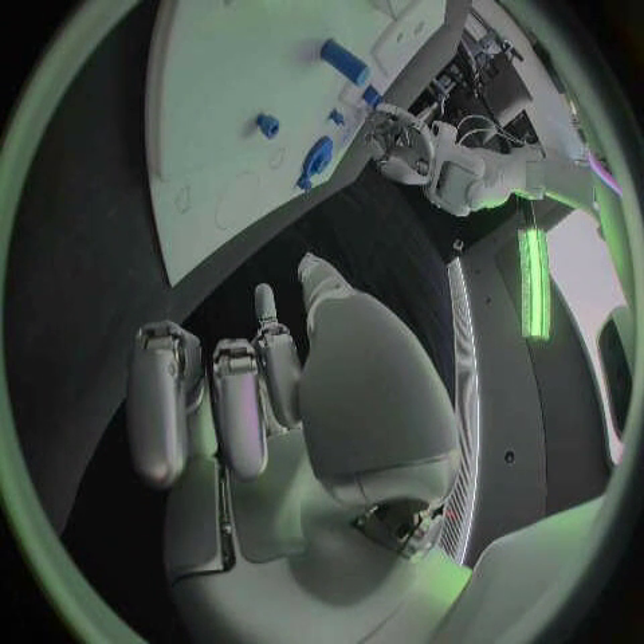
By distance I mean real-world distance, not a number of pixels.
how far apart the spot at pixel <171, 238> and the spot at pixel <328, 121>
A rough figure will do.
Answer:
9 in
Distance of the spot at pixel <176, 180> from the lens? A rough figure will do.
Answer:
3 in
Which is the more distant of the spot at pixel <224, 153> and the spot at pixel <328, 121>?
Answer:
the spot at pixel <328, 121>
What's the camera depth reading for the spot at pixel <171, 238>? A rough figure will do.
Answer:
4 in
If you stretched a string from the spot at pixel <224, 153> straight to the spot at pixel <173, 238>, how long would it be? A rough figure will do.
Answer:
3 in
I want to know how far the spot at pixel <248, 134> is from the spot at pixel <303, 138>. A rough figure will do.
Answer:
4 in
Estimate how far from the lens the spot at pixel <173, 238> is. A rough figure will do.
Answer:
5 in
